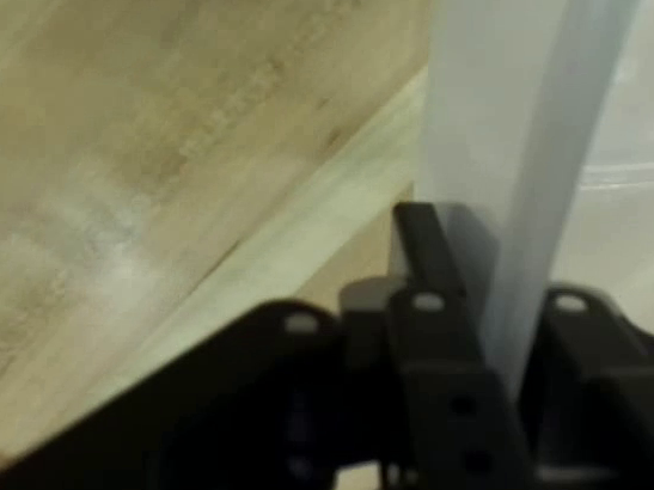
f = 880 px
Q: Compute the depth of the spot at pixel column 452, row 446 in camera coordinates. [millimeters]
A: 92 millimeters
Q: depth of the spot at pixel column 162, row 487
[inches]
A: 3.6 inches
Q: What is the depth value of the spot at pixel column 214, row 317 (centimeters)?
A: 23.9 centimeters
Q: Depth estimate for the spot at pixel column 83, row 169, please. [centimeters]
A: 19.2 centimeters
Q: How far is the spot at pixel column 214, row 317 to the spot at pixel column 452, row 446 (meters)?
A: 0.153 meters
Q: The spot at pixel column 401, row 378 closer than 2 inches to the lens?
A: No
